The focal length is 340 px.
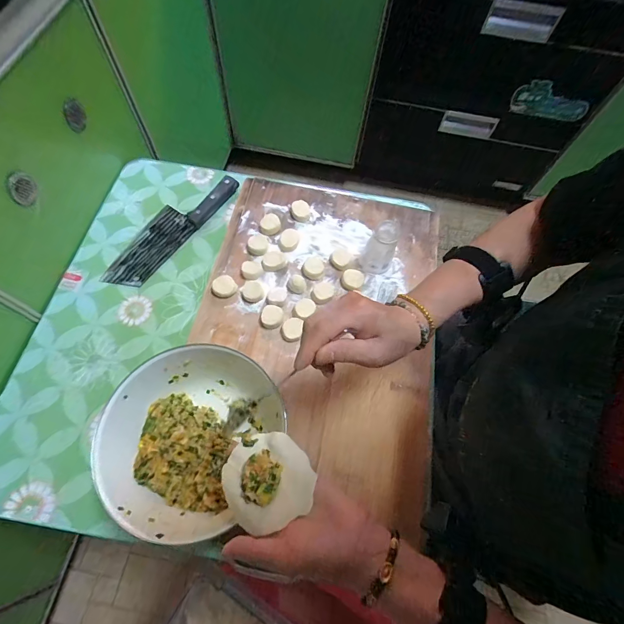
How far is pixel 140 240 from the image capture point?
58.3 cm

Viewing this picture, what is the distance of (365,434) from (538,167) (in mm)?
1132

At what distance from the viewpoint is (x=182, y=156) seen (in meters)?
1.317

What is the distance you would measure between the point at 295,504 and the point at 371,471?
165 mm

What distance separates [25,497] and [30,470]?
31mm

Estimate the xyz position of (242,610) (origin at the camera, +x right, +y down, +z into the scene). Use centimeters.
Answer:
(-8.0, 34.4, 39.5)

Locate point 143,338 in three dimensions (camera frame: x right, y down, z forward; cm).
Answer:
(-25.6, 4.0, 51.8)

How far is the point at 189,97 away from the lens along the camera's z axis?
1076 mm

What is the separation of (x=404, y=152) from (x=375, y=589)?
4.013 feet

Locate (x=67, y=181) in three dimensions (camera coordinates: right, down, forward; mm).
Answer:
(-469, -251, 657)

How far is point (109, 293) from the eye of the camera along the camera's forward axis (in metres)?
0.544

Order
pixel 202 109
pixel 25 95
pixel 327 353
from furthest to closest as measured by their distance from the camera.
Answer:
1. pixel 202 109
2. pixel 25 95
3. pixel 327 353

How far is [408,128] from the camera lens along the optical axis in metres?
1.072

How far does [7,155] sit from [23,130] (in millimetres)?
53

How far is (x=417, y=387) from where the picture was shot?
1.620ft

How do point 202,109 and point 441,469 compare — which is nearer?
point 441,469

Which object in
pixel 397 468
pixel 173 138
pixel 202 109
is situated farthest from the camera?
pixel 173 138

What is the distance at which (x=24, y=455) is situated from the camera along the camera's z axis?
0.447 meters

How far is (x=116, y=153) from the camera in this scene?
670 mm

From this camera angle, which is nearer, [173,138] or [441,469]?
[441,469]

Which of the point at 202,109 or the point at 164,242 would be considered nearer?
the point at 164,242

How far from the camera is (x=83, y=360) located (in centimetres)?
50.1

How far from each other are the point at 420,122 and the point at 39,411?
1.153 m
